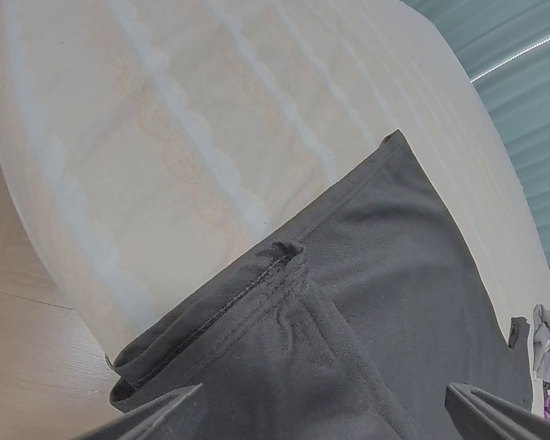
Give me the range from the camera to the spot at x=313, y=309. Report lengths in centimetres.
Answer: 14.0 centimetres.
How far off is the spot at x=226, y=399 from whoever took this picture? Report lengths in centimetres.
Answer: 10.9 centimetres.
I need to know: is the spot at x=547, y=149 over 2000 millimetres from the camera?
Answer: No.
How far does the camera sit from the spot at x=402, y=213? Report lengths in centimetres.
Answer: 21.7 centimetres.
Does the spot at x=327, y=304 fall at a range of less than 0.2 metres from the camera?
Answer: Yes.
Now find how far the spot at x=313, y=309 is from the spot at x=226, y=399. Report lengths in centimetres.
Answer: 6.7 centimetres.
